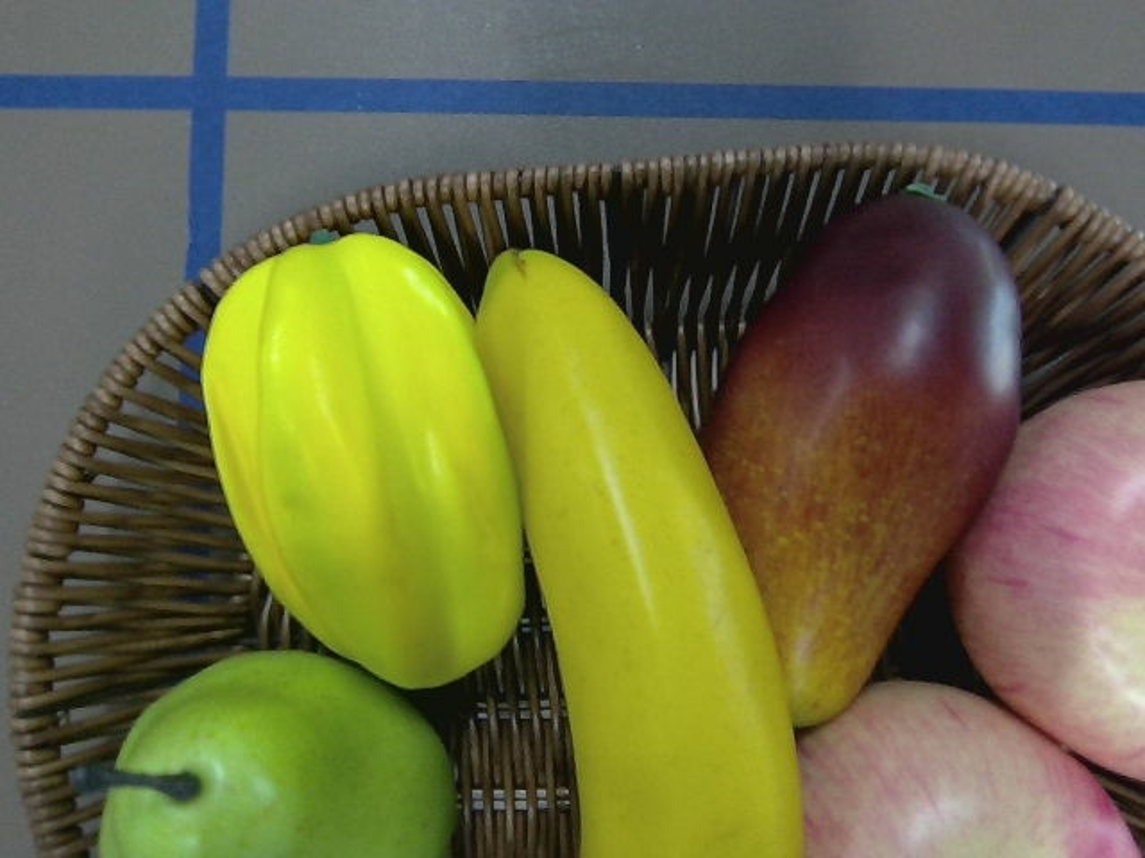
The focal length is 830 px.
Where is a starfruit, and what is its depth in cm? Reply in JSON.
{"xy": [367, 447], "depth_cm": 15.9}
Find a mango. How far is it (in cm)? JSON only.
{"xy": [875, 467], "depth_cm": 17.2}
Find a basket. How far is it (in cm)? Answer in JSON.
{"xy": [108, 535], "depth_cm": 20.2}
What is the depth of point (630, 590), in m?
0.153
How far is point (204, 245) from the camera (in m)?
0.240
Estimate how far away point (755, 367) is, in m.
0.190
